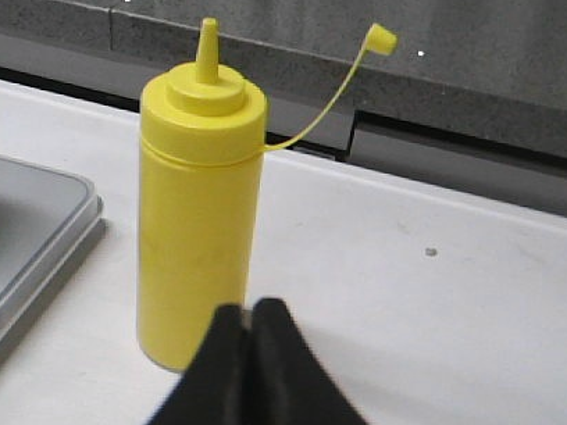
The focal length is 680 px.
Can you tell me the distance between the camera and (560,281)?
0.51 meters

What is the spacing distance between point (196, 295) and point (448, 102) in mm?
280

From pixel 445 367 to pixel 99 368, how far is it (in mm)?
205

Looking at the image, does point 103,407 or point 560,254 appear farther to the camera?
point 560,254

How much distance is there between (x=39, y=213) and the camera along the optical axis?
0.43m

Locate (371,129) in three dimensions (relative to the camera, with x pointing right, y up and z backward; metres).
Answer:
(0.076, 0.071, -0.588)

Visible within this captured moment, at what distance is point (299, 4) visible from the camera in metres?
0.64

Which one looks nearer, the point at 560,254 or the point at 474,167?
the point at 560,254

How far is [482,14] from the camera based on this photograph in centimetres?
66.9

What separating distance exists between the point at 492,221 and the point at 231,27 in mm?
267

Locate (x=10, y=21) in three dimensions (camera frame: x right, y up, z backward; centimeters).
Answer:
(-24.8, 17.3, -60.4)

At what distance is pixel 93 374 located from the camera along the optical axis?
386mm

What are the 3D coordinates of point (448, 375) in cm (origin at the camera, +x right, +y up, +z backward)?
(9.8, -9.7, -42.4)

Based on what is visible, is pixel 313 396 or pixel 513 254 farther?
pixel 513 254

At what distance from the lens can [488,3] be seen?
69.9cm

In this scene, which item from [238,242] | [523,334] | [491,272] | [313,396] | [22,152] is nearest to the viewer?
[313,396]

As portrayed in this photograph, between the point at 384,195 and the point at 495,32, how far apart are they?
19.9cm

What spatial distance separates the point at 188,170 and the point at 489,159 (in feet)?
1.11

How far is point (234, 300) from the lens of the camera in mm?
378

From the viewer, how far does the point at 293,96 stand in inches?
23.12

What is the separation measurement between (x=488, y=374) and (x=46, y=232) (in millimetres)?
282

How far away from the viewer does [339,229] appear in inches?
20.62

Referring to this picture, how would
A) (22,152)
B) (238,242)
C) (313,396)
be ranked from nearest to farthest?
1. (313,396)
2. (238,242)
3. (22,152)
